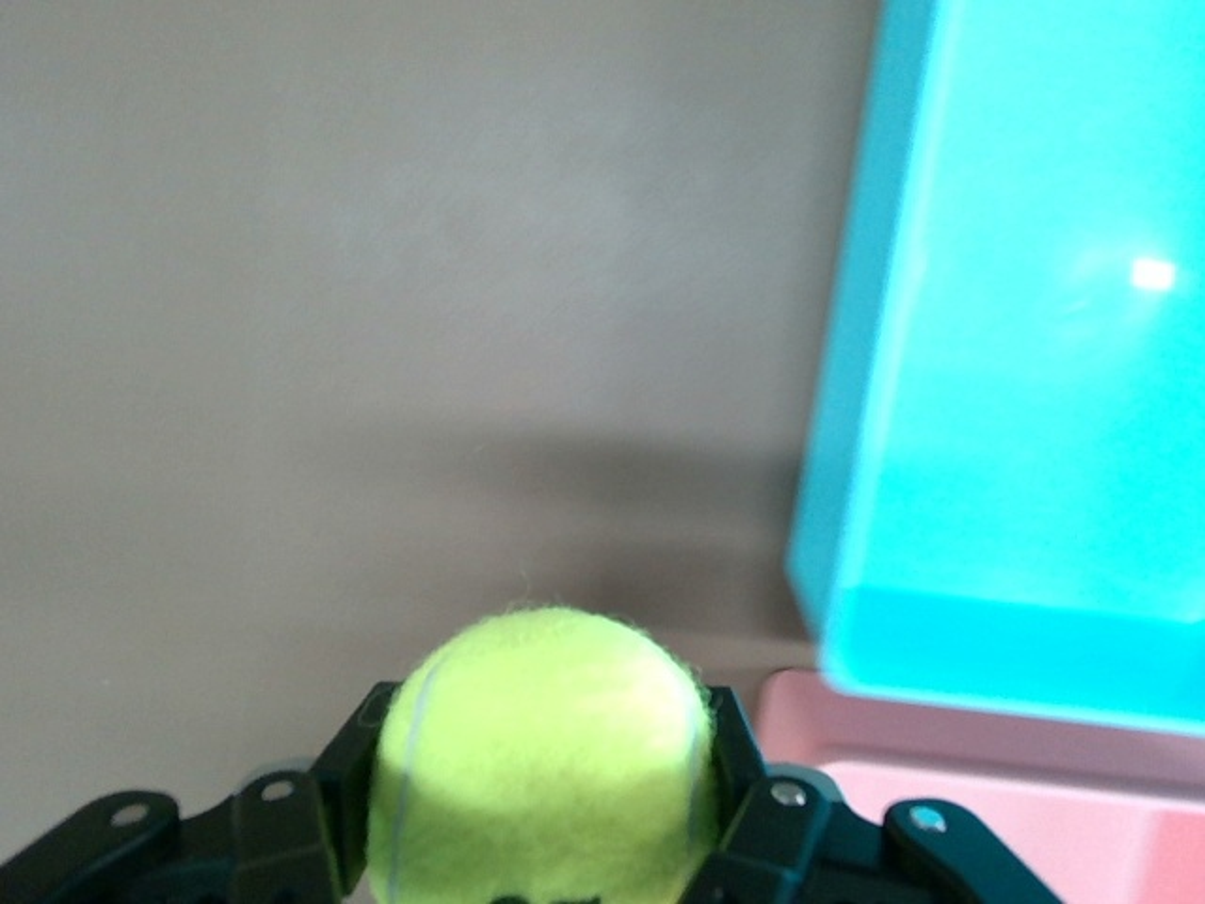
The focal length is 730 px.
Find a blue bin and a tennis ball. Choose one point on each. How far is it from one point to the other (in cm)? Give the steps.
Blue bin: pixel (998, 556), depth ≈ 36.7 cm
Tennis ball: pixel (541, 776), depth ≈ 12.4 cm
Difference across the image ≈ 21.0 cm
Depth difference = 36.7 - 12.4 = 24.3 cm
Total distance = sqrt(difference across the image^2 + depth difference^2) = sqrt(21.0^2 + 24.3^2) = 32.1 cm
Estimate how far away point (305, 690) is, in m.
0.382
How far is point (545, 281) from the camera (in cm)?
34.4
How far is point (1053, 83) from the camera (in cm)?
32.6
